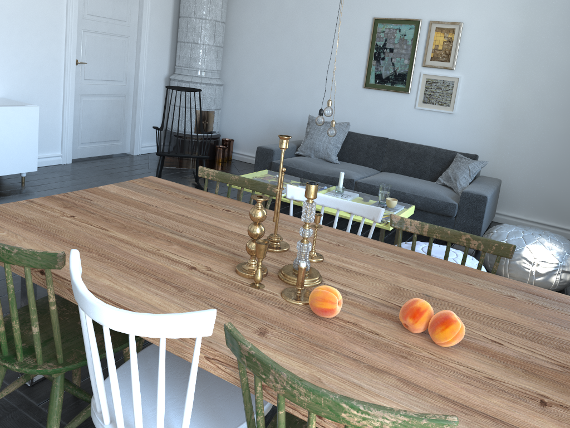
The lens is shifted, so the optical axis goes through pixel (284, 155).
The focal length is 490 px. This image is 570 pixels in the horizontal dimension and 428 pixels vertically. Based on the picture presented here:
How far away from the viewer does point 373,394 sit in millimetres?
1009

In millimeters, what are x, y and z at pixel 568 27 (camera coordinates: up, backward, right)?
(1235, -4738, 2736)

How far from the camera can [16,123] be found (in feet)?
14.3

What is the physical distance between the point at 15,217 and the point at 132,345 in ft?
3.17

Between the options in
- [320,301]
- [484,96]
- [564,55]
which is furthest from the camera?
[484,96]

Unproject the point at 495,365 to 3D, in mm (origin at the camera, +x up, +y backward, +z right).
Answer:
(-504, -1176, 504)

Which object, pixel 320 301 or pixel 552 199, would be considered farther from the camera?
pixel 552 199

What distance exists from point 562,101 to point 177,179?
4.03 meters

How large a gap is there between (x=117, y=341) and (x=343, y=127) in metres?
4.18

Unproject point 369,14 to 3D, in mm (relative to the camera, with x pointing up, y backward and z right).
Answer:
(1643, -5708, 982)

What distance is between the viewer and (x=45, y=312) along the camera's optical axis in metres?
1.67

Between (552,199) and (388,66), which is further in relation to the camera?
(388,66)

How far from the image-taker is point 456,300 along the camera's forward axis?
1511 mm

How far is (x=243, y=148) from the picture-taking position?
6.78 m

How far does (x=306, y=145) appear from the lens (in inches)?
215

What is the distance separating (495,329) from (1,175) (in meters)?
4.28

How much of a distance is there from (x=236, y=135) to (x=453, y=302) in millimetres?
5497

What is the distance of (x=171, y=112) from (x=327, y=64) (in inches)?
84.6

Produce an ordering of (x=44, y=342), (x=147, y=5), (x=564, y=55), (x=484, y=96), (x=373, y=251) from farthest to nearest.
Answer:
(x=147, y=5)
(x=484, y=96)
(x=564, y=55)
(x=373, y=251)
(x=44, y=342)

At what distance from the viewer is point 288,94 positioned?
6.35m

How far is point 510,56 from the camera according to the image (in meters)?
5.01

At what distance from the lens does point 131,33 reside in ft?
19.8

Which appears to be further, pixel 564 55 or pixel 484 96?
pixel 484 96
